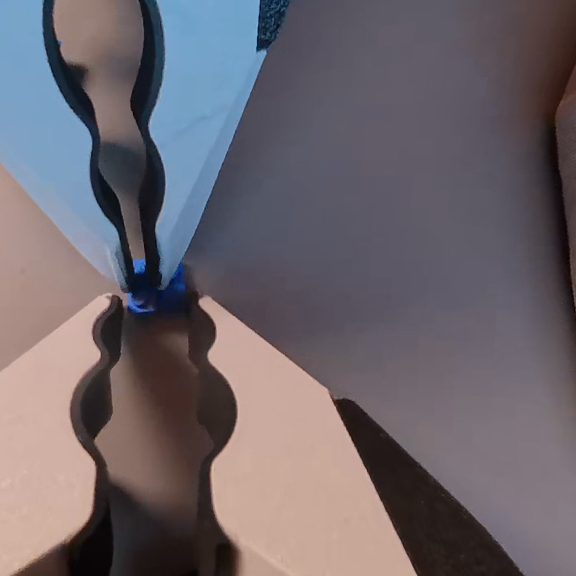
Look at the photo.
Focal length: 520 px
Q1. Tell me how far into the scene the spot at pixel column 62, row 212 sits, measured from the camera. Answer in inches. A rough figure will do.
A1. Close to 4 in.

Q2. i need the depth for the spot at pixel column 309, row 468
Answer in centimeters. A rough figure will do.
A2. 8 cm from the camera.

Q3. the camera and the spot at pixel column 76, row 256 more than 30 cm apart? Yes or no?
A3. No.

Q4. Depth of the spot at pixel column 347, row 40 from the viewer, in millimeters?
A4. I'd estimate 190 mm.

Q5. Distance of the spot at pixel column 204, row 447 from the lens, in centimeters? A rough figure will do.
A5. Close to 14 cm.

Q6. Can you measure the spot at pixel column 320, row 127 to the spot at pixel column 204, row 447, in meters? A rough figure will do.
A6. Looks like 0.11 m.

